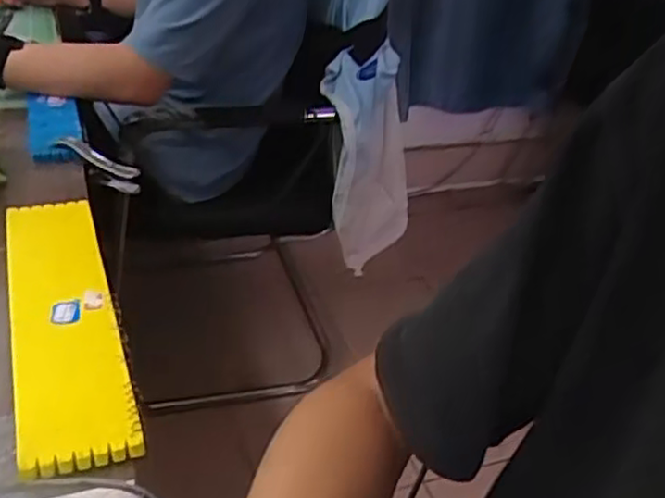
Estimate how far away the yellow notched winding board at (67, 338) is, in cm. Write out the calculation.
Endpoints: (51, 204), (81, 471)
Actual span ≈ 23.0 cm
Span in the image = √((81 - 51)² + (471 - 204)²) = 269 px
Focal length ≈ 690 px
Distance = focal length × actual span / span in the image = 690 × 23.0 / 269 = 59.0 cm
